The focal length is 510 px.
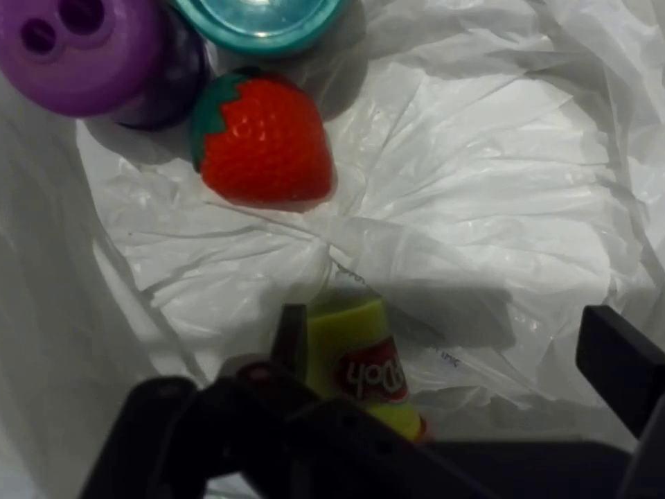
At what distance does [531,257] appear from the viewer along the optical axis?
7.74 inches

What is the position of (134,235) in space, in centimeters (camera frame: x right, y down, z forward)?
(-7.2, -0.5, 18.7)

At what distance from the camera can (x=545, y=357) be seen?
0.20 m

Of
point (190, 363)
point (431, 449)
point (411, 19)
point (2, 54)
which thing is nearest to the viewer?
point (431, 449)

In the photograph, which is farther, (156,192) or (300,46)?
(156,192)

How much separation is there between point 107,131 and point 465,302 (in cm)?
14.6

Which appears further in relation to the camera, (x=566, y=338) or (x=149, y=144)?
(x=566, y=338)

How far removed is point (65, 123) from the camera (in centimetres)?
17.8

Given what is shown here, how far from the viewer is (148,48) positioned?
134 millimetres

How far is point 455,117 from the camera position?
0.621 feet

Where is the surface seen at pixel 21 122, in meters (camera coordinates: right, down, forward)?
(-0.094, -0.038, 0.157)

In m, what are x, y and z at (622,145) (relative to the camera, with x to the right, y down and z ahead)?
(0.106, -0.038, 0.183)

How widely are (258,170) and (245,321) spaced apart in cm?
6.8

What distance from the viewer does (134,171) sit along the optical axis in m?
0.18

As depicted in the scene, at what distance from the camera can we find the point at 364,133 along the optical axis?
19.0cm

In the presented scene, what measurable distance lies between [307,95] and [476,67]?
6.3 cm

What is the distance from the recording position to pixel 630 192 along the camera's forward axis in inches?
7.43

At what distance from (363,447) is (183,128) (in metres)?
0.13

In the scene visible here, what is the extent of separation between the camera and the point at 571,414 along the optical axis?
0.20 m

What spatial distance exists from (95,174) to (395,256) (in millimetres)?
112

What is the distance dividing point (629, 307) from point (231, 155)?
0.532 feet

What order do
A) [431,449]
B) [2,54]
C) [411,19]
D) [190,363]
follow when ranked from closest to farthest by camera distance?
[431,449] < [2,54] < [411,19] < [190,363]

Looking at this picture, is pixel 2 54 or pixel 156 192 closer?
pixel 2 54
